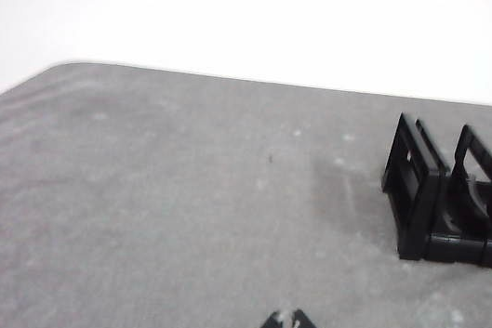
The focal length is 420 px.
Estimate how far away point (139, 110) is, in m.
0.544
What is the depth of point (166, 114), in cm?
54.0
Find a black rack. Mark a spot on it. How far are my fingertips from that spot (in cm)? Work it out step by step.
Where the fingertips would meet: at (291, 324), depth ≈ 12.3 cm
Black rack: at (470, 236), depth ≈ 34.6 cm
Forward = object depth - fingertip depth = 34.6 - 12.3 = 22.3 cm
Right of the fingertips ≈ 14.7 cm
Down from the fingertips ≈ -1.9 cm
Straight-line distance = √(forward² + right² + down²) = √(22.3² + 14.7² + (-1.9)²) = 26.8 cm
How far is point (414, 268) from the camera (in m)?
0.328
